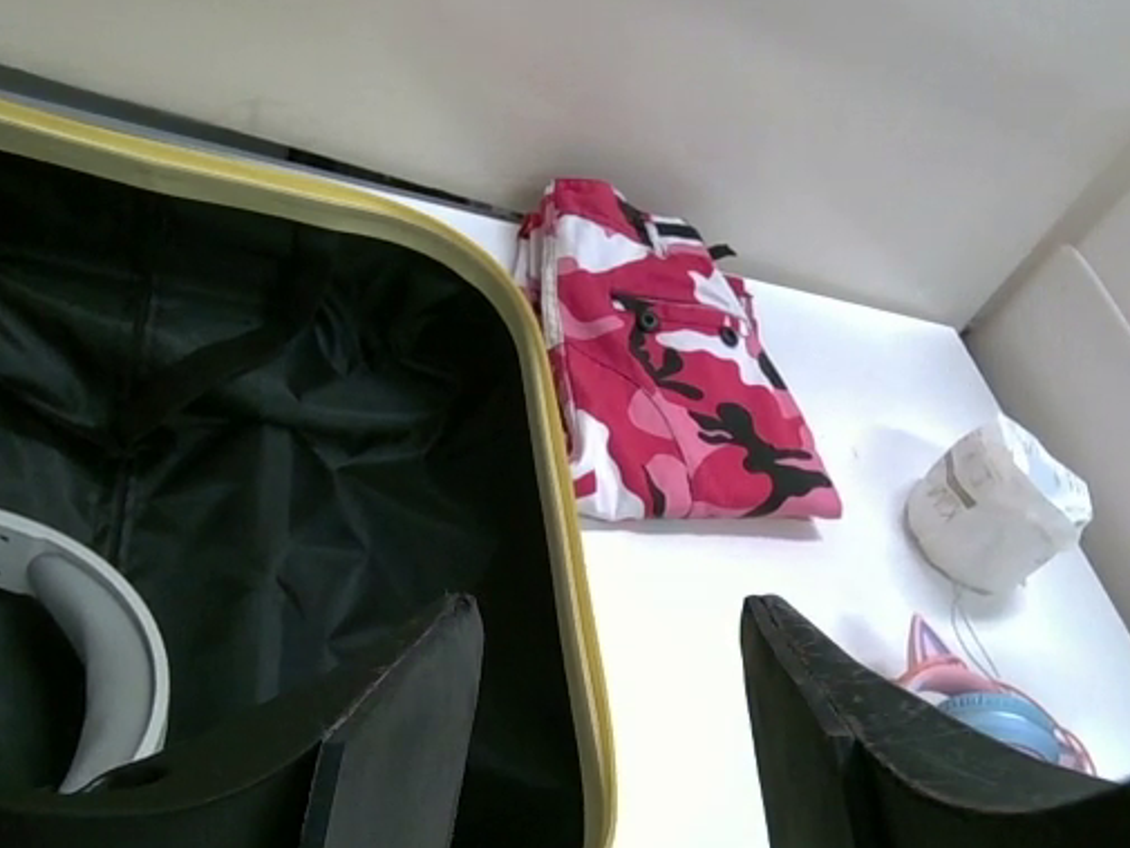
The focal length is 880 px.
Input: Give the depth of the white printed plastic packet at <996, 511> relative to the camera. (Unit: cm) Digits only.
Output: 69.8
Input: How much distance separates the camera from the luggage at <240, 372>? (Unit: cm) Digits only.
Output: 48.0
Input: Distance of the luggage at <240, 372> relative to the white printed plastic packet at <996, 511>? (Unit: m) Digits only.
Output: 0.555
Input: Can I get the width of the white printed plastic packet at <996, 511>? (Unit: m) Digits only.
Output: 0.117
